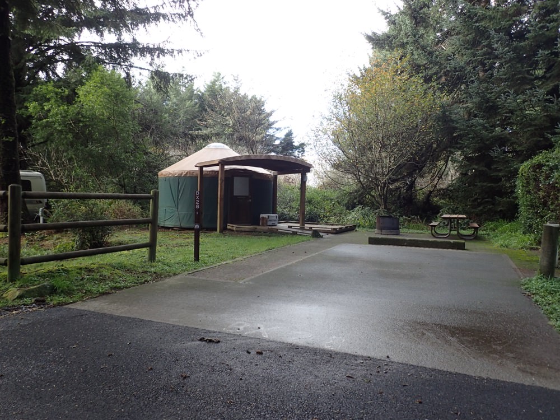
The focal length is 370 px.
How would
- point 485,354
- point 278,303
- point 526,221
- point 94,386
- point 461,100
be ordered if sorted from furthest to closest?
point 461,100, point 526,221, point 278,303, point 485,354, point 94,386

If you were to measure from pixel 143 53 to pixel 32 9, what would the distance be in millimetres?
7227

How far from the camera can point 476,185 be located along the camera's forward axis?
12711 mm

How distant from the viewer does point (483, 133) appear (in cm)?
1185

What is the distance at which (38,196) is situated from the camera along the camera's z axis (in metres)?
3.96

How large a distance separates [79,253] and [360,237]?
7749mm

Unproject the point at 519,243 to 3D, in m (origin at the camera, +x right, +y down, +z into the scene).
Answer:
(5.48, 0.77, 8.45)

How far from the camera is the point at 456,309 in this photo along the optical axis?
355 centimetres

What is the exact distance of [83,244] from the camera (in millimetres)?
5953

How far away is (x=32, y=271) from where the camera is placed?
13.5 feet

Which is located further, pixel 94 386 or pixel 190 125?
pixel 190 125

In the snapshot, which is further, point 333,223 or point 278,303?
point 333,223

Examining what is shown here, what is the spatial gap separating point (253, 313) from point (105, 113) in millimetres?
11455

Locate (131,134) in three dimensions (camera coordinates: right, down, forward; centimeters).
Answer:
(-547, -278, 1364)

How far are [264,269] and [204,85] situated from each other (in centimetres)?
2516

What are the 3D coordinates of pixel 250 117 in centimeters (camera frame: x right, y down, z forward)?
(-175, -551, 2198)

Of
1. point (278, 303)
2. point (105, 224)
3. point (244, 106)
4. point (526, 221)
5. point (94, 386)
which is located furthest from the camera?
point (244, 106)

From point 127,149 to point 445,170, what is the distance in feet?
41.1

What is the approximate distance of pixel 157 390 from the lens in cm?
194

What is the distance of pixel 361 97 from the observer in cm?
1274

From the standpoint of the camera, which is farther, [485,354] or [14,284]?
[14,284]

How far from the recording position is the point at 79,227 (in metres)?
4.25

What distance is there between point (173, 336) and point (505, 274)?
15.6ft
